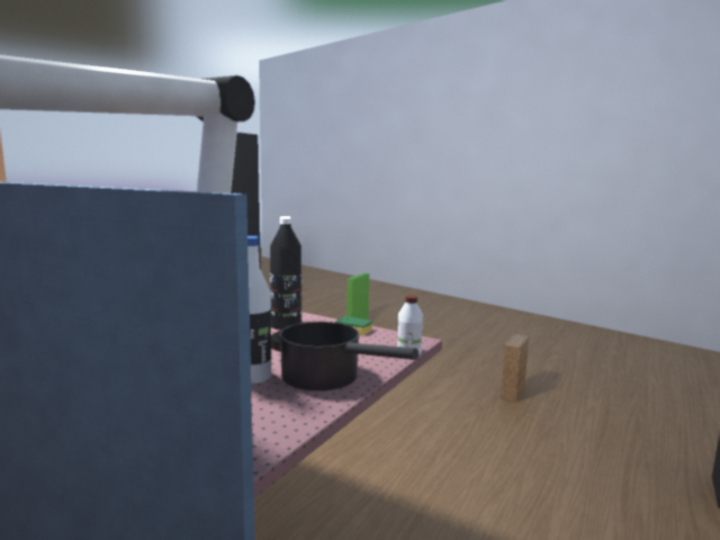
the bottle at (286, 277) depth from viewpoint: 132 centimeters
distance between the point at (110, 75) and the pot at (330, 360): 61 centimeters
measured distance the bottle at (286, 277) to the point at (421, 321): 39 centimeters
